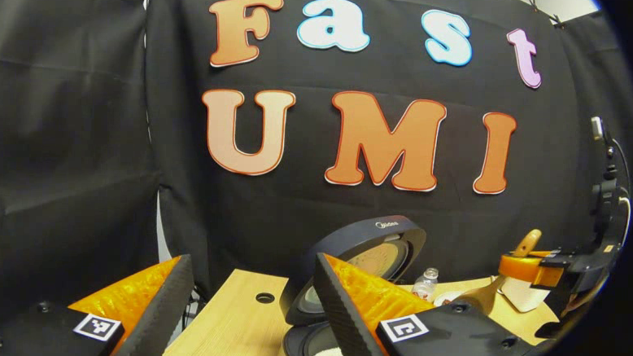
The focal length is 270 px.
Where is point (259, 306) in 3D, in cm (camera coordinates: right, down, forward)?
(-13.8, 42.9, 66.1)

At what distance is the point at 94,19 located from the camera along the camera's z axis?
0.44 m

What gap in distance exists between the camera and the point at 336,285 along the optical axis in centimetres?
11.9

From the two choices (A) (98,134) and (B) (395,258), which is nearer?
(B) (395,258)

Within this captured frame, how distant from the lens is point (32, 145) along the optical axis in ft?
1.02

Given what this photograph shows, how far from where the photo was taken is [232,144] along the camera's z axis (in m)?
0.82

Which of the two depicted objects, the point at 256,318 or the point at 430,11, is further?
the point at 430,11

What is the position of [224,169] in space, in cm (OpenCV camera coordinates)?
(-32.0, -3.3, 86.2)

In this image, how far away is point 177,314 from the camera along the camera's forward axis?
102 mm

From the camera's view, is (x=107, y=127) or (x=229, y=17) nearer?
(x=107, y=127)

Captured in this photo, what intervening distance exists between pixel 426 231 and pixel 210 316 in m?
0.72

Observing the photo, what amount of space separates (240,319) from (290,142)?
60.8 cm

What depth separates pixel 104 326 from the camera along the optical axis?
0.05 meters

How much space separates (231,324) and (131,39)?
112.8cm

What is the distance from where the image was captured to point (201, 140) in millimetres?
858

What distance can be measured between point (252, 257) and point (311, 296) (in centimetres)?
64.8

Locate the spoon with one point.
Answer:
[528,240]

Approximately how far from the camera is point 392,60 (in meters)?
0.72
